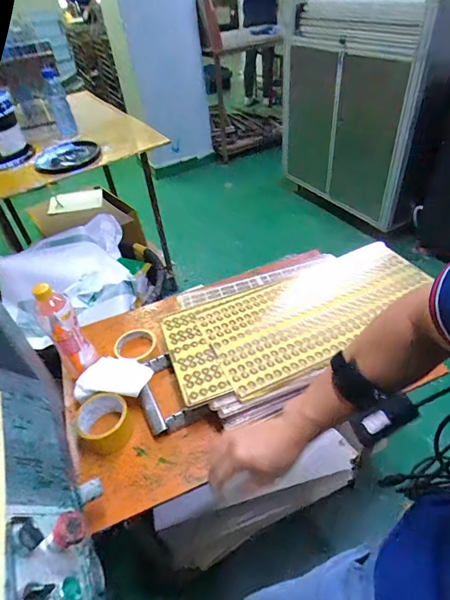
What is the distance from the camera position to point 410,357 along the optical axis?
399 millimetres

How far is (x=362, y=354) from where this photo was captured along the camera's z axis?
0.431 metres

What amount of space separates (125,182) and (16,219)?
663 millimetres

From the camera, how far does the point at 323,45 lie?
2140mm

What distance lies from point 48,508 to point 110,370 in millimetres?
311

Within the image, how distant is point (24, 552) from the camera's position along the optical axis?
0.408m

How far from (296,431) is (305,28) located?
255.9 cm

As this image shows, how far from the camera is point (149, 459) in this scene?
643 mm

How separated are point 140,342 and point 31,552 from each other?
47.8cm

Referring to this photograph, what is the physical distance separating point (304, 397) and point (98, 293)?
77.1 centimetres

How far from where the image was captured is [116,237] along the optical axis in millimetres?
1301

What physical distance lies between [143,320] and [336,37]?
1.989 m

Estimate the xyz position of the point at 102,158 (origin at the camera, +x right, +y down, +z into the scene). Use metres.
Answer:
(-0.420, -0.486, 1.272)

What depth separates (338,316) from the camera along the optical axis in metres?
0.794

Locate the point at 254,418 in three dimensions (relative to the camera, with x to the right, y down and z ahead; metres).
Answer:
(0.051, 0.205, 0.641)

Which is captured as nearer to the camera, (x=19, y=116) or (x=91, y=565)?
(x=91, y=565)

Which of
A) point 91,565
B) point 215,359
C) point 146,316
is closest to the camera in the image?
point 91,565

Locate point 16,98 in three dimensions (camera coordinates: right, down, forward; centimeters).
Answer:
(-88.5, -85.4, 156.9)

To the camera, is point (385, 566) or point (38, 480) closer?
point (385, 566)

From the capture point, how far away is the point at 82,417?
0.671 m

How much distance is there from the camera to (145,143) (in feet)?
4.753

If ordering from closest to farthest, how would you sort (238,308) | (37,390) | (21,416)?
(21,416)
(37,390)
(238,308)

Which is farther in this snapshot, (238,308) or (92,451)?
(238,308)
